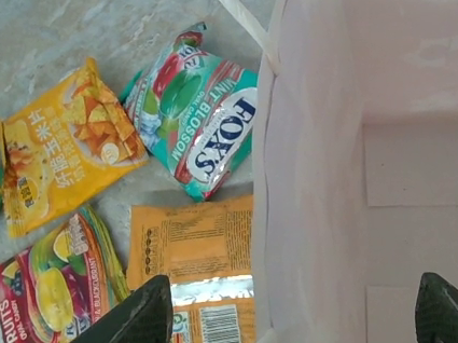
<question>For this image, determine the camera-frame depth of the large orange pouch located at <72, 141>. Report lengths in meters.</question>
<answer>0.411 m</answer>
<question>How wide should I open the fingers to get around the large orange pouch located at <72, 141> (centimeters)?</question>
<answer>14.0 cm</answer>
